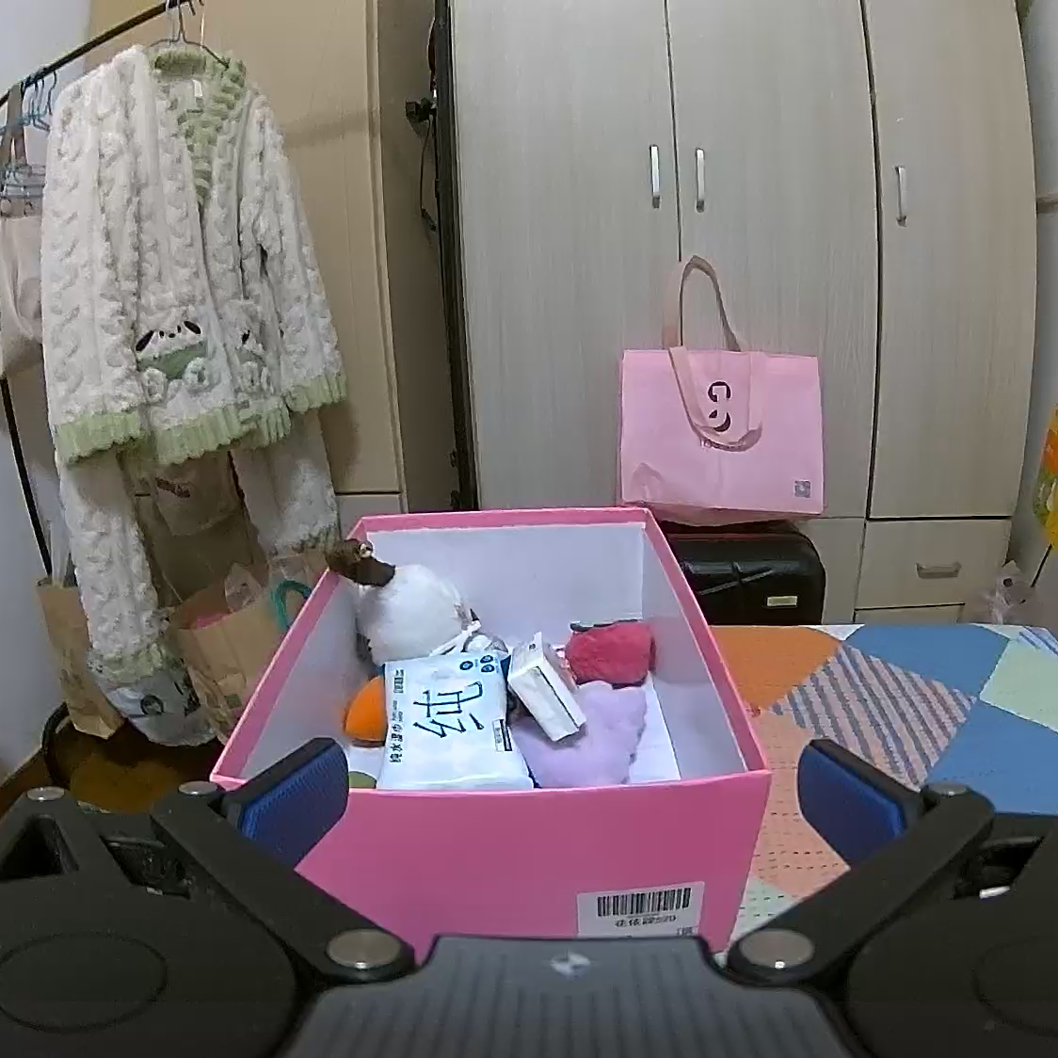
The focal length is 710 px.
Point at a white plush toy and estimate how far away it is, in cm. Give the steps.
Position in the image: (413, 614)
Endpoints: (358, 620), (445, 579)
Span in pixels = √((445 - 358)² + (620 - 579)²) = 96 px
True span ≈ 6.3 cm
Depth = focal length · true span / span in pixels = 710 · 6.3 / 96 = 46.6 cm
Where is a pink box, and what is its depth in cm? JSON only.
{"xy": [507, 860], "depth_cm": 23.1}
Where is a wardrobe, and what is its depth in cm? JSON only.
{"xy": [841, 154], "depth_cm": 94.9}
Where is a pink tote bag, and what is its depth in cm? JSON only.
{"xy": [722, 435], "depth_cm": 103.6}
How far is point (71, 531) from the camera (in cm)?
79.6
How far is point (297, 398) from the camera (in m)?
1.081
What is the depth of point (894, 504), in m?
1.197
